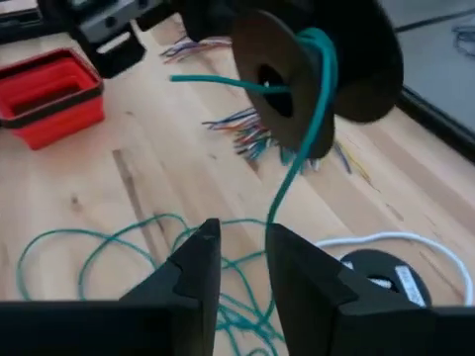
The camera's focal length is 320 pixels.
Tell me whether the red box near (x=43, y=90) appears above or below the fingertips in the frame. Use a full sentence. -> The red box near (x=43, y=90) appears above the fingertips in the frame.
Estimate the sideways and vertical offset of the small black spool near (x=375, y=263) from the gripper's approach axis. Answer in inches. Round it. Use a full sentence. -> To line the gripper up with the small black spool near (x=375, y=263) in its own frame, it should move 4 inches to the right and 4 inches down.
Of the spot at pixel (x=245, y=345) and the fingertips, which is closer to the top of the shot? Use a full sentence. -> The fingertips are nearer the top of the shot than the spot at pixel (x=245, y=345).
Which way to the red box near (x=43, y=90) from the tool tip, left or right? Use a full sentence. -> Horizontally, the red box near (x=43, y=90) is offset from the gripper to the left.
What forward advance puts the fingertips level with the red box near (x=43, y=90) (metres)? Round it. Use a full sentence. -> In the gripper's forward direction, the gap from the tips to the red box near (x=43, y=90) measures 0.34 metres.
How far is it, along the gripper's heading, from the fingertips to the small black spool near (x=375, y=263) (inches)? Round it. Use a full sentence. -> The small black spool near (x=375, y=263) lies ahead of the gripper tips, along the gripper axis, by 4 inches.
